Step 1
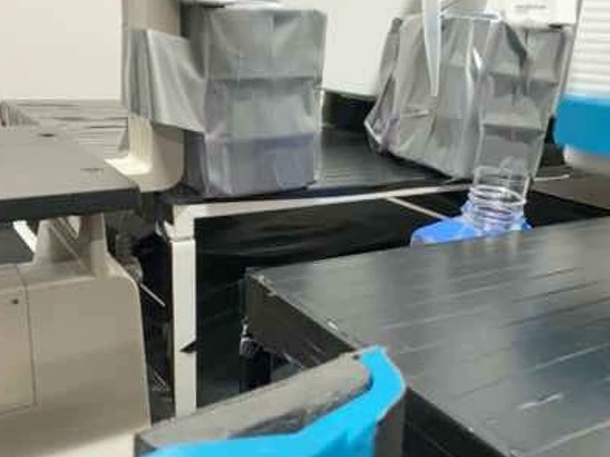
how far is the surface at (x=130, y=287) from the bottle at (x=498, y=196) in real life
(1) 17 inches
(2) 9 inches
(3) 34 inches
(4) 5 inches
(2)
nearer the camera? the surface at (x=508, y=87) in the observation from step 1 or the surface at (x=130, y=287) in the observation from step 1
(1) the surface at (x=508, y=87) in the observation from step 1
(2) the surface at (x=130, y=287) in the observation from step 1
(2)
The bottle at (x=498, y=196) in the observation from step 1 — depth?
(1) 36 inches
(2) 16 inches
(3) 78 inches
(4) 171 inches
(2)
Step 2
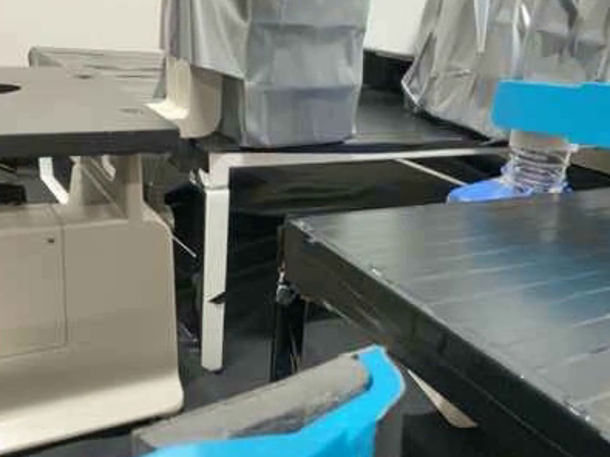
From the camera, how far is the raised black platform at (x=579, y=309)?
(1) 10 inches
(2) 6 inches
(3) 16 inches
(1)
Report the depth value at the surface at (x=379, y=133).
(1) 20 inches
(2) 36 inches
(1)
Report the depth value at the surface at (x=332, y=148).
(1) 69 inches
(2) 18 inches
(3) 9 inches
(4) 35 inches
(2)
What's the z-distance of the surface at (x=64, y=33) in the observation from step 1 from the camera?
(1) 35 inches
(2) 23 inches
(1)
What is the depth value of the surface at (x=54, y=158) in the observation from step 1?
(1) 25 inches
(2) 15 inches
(2)
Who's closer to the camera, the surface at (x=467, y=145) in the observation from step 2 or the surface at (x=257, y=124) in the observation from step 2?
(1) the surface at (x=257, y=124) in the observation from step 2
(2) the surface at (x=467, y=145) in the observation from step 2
(1)
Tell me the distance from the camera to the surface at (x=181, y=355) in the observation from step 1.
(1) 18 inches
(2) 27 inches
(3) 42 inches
(1)
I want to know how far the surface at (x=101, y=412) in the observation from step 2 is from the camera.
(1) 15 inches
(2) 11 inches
(1)
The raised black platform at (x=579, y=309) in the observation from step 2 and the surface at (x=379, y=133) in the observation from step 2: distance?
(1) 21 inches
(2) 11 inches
(2)
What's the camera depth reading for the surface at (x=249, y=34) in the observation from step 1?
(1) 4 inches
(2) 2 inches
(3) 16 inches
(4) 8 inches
(3)
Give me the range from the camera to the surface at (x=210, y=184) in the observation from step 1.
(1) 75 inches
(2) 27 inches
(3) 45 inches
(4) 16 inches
(4)
